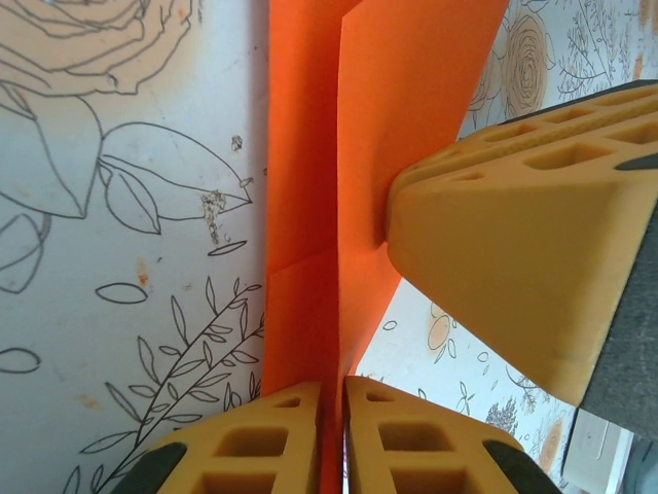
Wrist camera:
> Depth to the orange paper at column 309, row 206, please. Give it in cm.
roughly 8.2 centimetres
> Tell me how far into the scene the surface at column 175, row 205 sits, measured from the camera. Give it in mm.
roughly 66 millimetres
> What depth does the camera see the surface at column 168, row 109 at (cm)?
roughly 6.2 centimetres
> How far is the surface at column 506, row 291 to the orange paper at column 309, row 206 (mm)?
roughly 40 millimetres
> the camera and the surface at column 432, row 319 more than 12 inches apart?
no
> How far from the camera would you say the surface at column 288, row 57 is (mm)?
roughly 72 millimetres
